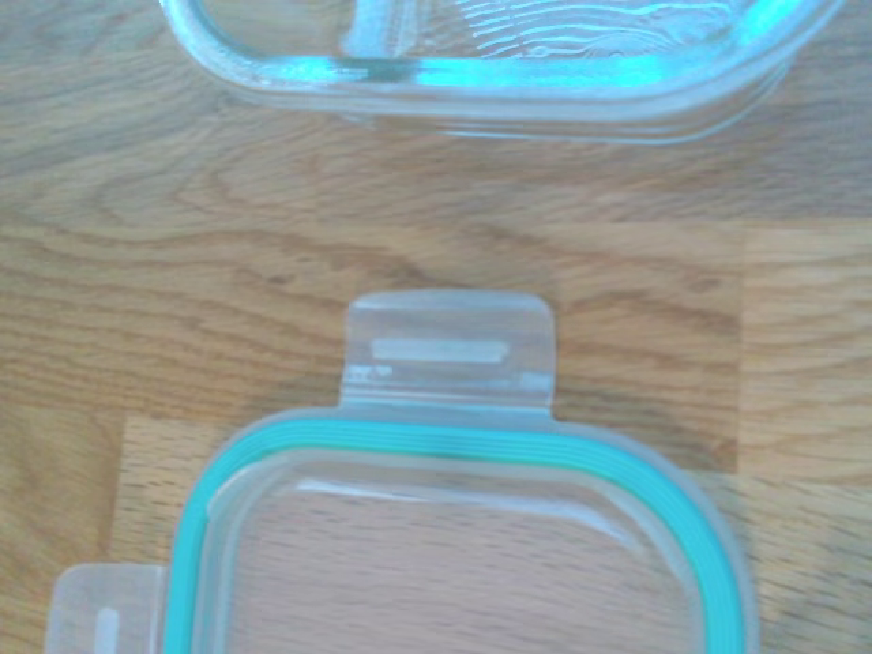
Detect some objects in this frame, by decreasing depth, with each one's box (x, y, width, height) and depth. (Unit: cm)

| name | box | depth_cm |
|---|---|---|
| clear plastic container lid | [46, 292, 712, 362] | 17.8 |
| clear glass food container | [162, 0, 680, 143] | 12.5 |

